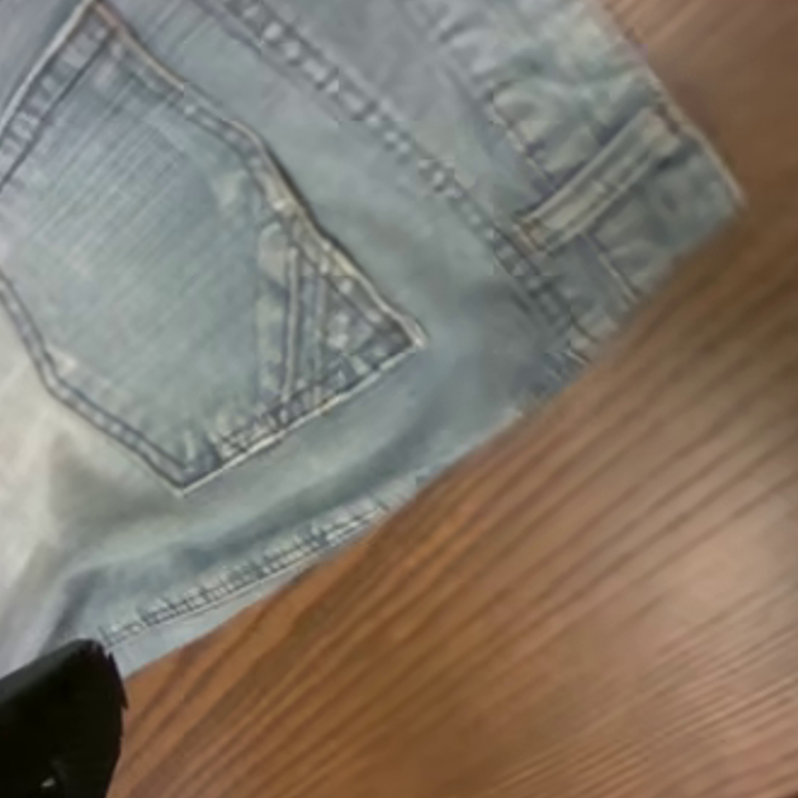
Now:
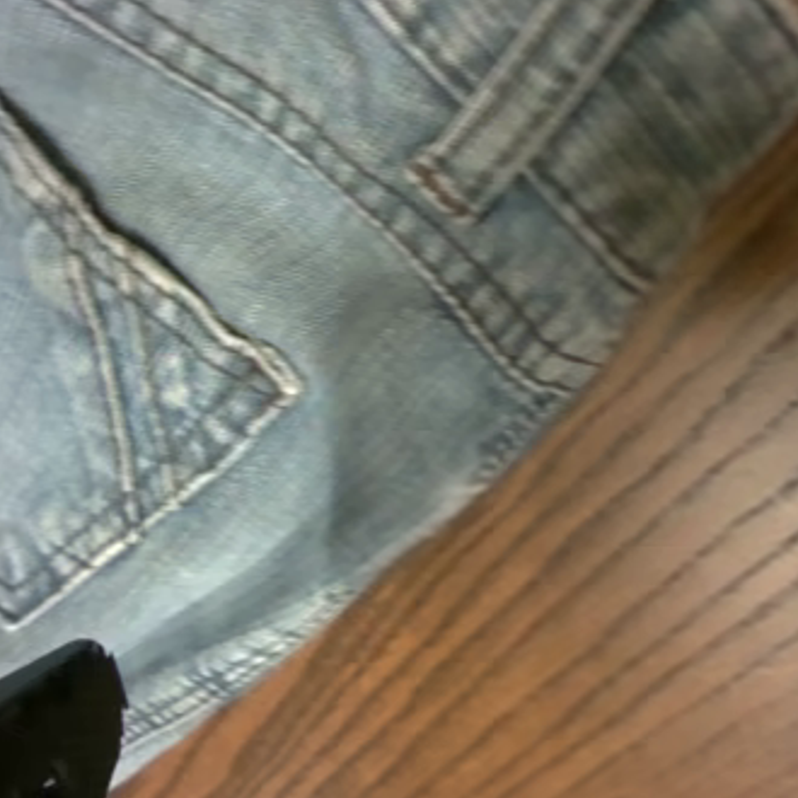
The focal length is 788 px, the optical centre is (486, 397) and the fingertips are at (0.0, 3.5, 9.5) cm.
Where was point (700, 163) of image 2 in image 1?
[673, 239]
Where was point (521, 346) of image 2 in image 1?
[564, 328]
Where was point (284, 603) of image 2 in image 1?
[385, 480]
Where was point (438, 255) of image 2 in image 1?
[522, 272]
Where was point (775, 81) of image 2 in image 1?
[714, 203]
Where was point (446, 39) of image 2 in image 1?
[548, 158]
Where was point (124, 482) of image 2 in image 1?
[283, 396]
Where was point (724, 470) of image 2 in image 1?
[666, 422]
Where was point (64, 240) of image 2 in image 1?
[289, 237]
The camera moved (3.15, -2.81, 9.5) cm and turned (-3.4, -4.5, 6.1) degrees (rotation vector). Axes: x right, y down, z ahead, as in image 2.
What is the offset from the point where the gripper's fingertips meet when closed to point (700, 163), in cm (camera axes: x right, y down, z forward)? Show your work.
Match in image 1: (673, 239)
Lens distortion: small
With the camera's turn undone = (673, 239) rotated by (3.4, 4.5, -6.1) degrees = (722, 163)
Disparity in x = 722 − 700 = 22 px
Pixels from centre = 722 − 486 = 236 px
Depth = (focal length × move right − pixels from centre × move ahead) ÷ disparity = (788 × 3.15 − 236 × 9.5) ÷ 22 = (2482.2 − 2242) ÷ 22 = 240.2 ÷ 22 = 10.9 cm
Right of the camera = (x − centre x) × depth ÷ focal length = (700 − 486) × 10.9 ÷ 788 = 3.0 cm
Down from the camera = (y − centre y) × depth ÷ focal length = (163 − 397) × 10.9 ÷ 788 = -3.2 cm
From the fingertips = (right, down, depth) − fingertips = (3.0, -3.2, 10.9) − (0.0, 3.5, 9.5) = (3.0, -6.7, 1.4) cm
Would the fingertips close on that exact spot? no
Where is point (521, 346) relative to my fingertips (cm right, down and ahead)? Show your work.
Match in image 1: (564, 328)
Lens distortion: small
With the camera's turn undone = (564, 328) rotated by (3.4, 4.5, -6.1) degrees = (617, 268)
Disparity in x = 617 − 521 = 96 px
Pixels from centre = 617 − 486 = 131 px
Depth = (focal length × move right − pixels from centre × move ahead) ÷ disparity = (788 × 3.15 − 131 × 9.5) ÷ 96 = (2482.2 − 1244.5) ÷ 96 = 1237.7 ÷ 96 = 12.9 cm
Right of the camera = (x − centre x) × depth ÷ focal length = (521 − 486) × 12.9 ÷ 788 = 0.6 cm
Down from the camera = (y − centre y) × depth ÷ focal length = (346 − 397) × 12.9 ÷ 788 = -0.8 cm
From the fingertips = (right, down, depth) − fingertips = (0.6, -0.8, 12.9) − (0.0, 3.5, 9.5) = (0.6, -4.3, 3.4) cm
Would the fingertips close on that exact spot? no
